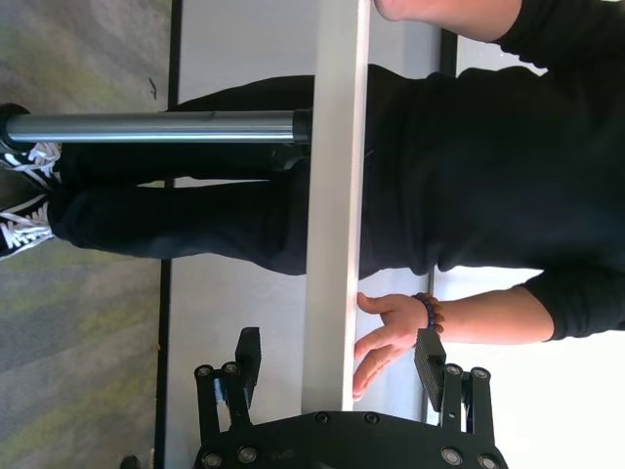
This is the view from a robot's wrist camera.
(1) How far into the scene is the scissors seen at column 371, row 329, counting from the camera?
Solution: I can't see the scissors here.
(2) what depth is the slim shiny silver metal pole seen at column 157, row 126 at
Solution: 35.2 centimeters
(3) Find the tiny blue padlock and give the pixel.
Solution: I don't see any tiny blue padlock in this image.
